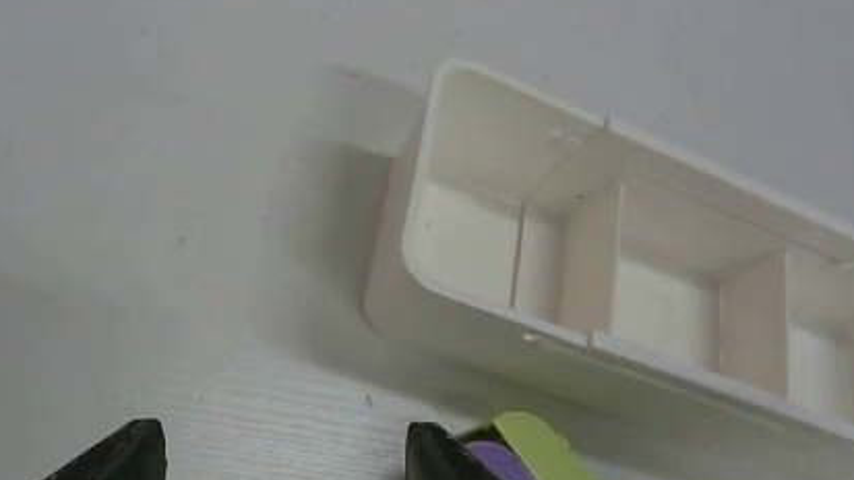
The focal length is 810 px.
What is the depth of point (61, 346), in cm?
27.5
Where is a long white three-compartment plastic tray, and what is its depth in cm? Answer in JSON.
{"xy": [387, 270], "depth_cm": 27.9}
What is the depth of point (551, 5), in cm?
41.0
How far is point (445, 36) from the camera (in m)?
0.379
